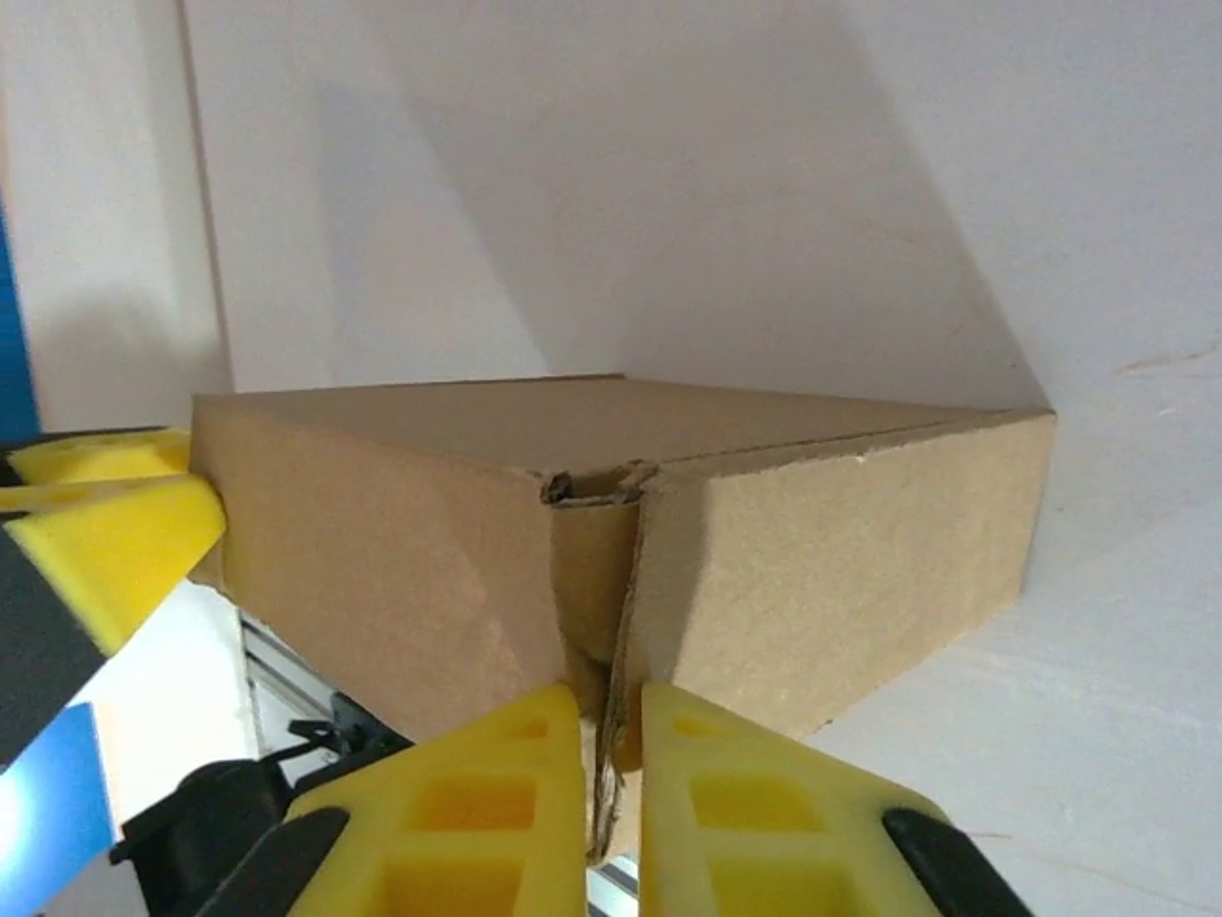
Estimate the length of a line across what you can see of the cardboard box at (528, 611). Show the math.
Real size ≈ 17.9 cm
Opposite edges: (217, 587), (943, 645)
Size in pixels = √((943 − 217)² + (645 − 587)²) = 728 px
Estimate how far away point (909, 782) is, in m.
0.22
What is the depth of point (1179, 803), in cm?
17.3
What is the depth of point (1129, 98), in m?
0.16
